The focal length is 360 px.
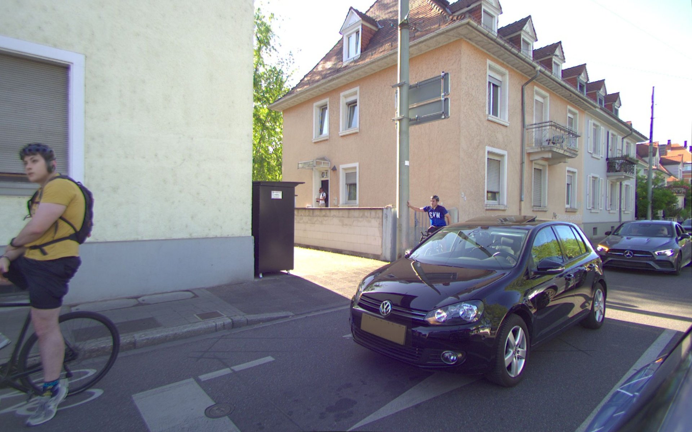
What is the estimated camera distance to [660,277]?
861 cm

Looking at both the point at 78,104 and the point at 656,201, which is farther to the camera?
the point at 656,201

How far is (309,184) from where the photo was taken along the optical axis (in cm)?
1896

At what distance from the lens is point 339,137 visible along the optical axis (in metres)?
17.0

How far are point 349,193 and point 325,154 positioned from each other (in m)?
2.40

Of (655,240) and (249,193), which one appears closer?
(249,193)

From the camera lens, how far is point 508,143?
1426 centimetres

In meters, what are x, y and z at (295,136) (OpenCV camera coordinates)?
(-2.55, -4.06, 19.96)

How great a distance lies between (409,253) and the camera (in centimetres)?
467

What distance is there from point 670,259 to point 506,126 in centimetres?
687

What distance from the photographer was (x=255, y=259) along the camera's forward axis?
7278 millimetres

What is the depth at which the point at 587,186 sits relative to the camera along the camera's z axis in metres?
20.5

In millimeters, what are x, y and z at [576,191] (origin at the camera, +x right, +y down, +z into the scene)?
(12963, -1067, 19715)

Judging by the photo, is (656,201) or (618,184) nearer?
(618,184)

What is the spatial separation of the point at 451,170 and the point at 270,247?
7.49m

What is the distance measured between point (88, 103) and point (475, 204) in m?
11.4

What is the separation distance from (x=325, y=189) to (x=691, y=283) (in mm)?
15394

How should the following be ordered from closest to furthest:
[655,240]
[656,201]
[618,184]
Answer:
[655,240] → [618,184] → [656,201]

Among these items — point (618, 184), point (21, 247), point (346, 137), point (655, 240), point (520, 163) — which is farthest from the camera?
point (618, 184)

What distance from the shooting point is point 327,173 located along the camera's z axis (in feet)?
60.3

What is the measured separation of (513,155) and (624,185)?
56.9ft

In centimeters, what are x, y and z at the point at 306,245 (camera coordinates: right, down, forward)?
(-127, 119, 1305)

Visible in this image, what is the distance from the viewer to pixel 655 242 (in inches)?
373
